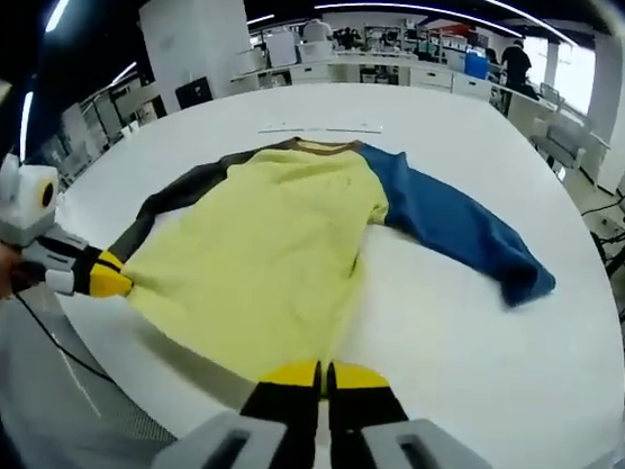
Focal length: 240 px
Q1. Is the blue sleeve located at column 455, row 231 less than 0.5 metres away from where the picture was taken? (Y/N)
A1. Y

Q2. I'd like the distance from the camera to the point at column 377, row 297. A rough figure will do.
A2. 0.21 metres

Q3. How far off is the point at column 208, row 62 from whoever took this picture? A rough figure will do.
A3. 1.81 metres

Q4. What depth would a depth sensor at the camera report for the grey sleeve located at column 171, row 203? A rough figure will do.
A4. 0.37 metres

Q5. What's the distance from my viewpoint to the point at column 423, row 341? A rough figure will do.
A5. 0.17 metres

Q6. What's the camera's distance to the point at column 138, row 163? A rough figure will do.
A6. 0.62 metres

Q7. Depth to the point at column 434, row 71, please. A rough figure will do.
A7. 1.51 metres

